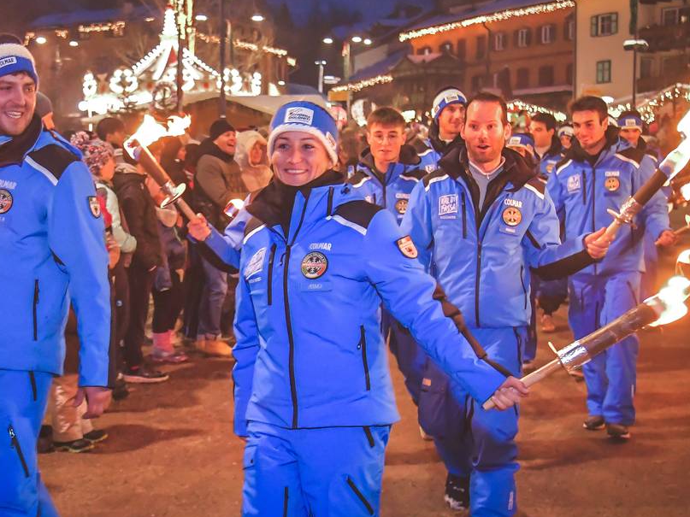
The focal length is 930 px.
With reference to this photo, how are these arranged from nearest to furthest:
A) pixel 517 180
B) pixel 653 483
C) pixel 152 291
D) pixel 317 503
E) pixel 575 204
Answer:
pixel 317 503, pixel 517 180, pixel 653 483, pixel 575 204, pixel 152 291

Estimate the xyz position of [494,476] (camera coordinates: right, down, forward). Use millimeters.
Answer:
(785, 1149, 5018)

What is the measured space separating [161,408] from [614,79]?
56.0m

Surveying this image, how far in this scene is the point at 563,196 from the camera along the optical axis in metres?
7.77

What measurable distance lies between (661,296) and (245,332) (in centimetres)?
163

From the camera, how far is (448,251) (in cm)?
528

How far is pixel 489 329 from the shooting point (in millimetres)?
5164

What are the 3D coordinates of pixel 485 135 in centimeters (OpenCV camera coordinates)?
(78, -69, 524)

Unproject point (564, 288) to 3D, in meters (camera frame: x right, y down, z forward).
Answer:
(2.23, 0.30, 9.64)

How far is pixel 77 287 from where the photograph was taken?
3.66 metres

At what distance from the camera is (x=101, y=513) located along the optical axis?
5557 millimetres

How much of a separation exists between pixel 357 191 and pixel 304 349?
680 mm

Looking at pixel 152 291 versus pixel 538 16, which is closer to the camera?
pixel 152 291

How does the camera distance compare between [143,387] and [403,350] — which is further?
[143,387]

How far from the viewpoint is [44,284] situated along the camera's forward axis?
3.66 m

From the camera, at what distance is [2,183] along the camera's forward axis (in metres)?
3.64

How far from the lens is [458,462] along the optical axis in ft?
18.7

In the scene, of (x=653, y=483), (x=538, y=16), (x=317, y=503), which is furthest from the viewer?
(x=538, y=16)

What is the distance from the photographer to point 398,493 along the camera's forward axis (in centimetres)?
595

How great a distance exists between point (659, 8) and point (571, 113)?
180ft

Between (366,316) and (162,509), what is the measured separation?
8.83ft

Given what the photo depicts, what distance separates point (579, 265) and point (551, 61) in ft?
206

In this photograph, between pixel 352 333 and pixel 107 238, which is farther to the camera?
pixel 107 238
